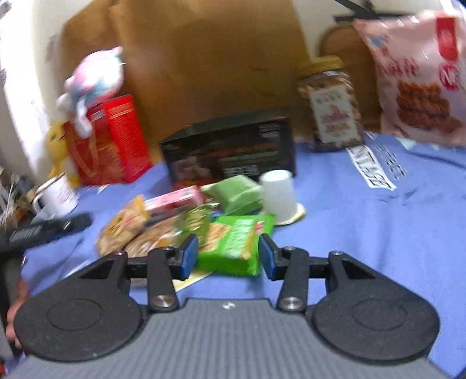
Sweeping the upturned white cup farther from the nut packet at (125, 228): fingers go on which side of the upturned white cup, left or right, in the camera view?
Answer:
left
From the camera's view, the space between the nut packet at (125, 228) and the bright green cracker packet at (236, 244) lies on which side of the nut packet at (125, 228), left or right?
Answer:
right
